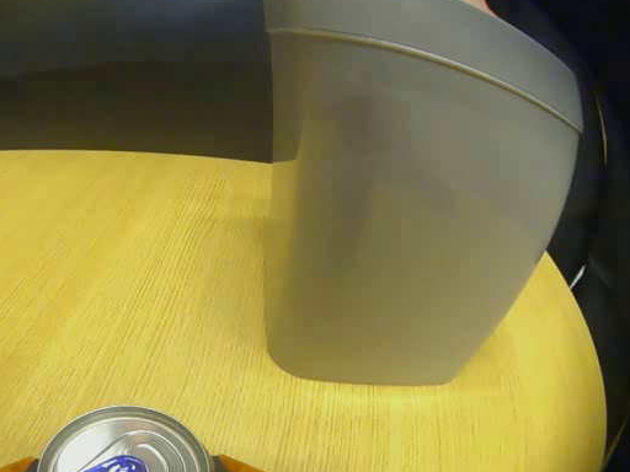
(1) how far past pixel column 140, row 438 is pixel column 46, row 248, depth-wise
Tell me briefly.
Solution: It's 8.1 inches deeper.
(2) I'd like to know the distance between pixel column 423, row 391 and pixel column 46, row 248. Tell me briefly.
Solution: About 14.6 inches.
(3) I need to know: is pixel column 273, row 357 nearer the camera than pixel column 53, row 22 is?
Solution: yes
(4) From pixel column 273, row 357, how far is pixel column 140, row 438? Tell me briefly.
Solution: Straight line: 6.3 inches.
